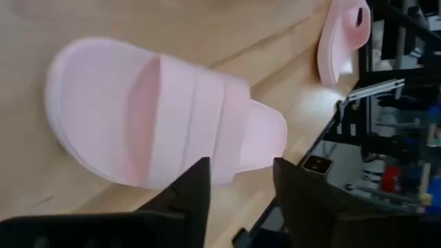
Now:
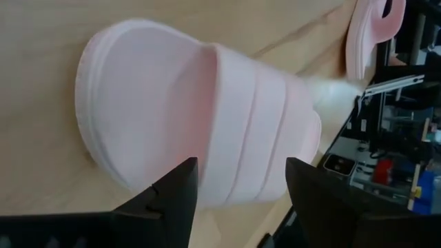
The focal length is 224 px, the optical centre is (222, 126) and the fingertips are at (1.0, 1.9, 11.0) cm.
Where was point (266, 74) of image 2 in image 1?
[205, 77]
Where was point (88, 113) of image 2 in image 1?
[55, 118]
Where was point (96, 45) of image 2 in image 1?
[56, 62]
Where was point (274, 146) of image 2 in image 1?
[217, 140]
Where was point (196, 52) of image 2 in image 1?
[148, 61]
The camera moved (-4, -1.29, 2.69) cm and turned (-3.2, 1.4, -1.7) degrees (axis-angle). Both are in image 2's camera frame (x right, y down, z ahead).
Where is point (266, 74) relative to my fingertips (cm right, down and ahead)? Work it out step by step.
In image 1: (205, 77)
Lens distortion: small
With the camera's turn undone = (205, 77) rotated by (3.2, -1.4, 1.7) degrees = (201, 63)
Disparity in x = 201 - 266 = -65 px
Pixels from centre = 201 - 222 = -21 px
Depth = (focal length · move right - pixels from centre · move ahead) / disparity = (224 · (-4) - (-21) · 2.69) / (-65) = (-896 - (-56.49)) / (-65) = -839.51 / (-65) = 12.9 cm
Right of the camera = (x - centre x) · depth / focal length = (266 - 222) · 12.9 / 224 = 2.5 cm
Down from the camera = (y - centre y) · depth / focal length = (74 - 126) · 12.9 / 224 = -3.0 cm
Offset = (right, down, depth) - fingertips = (2.5, -3.0, 12.9) - (1.0, 1.9, 11.0) = (1.5, -4.9, 1.9) cm
If I closed now, would that point be between the fingertips? no
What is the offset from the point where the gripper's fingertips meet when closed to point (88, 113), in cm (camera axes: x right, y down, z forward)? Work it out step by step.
In image 1: (55, 118)
Lens distortion: small
With the camera's turn undone = (55, 118) rotated by (3.2, -1.4, 1.7) degrees = (46, 100)
Disparity in x = 46 - 88 = -42 px
Pixels from centre = 46 - 222 = -176 px
Depth = (focal length · move right - pixels from centre · move ahead) / disparity = (224 · (-4) - (-176) · 2.69) / (-42) = (-896 - (-473.44)) / (-42) = -422.56 / (-42) = 10.1 cm
Right of the camera = (x - centre x) · depth / focal length = (88 - 222) · 10.1 / 224 = -6.0 cm
Down from the camera = (y - centre y) · depth / focal length = (113 - 126) · 10.1 / 224 = -0.6 cm
Offset = (right, down, depth) - fingertips = (-6.0, -0.6, 10.1) - (1.0, 1.9, 11.0) = (-7.0, -2.5, -0.9) cm
If I closed now, would that point be between the fingertips? no
